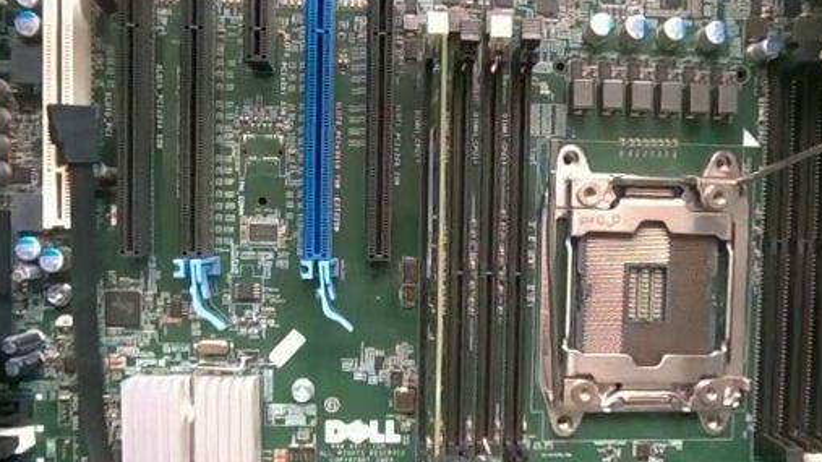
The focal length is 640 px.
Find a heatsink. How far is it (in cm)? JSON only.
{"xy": [190, 427], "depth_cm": 21.2}
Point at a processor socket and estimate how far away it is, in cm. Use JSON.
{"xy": [644, 312], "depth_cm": 22.7}
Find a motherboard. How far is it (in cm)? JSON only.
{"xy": [435, 130], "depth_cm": 21.0}
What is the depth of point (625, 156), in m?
0.226
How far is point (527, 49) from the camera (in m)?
0.209
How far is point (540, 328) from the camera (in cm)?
22.5
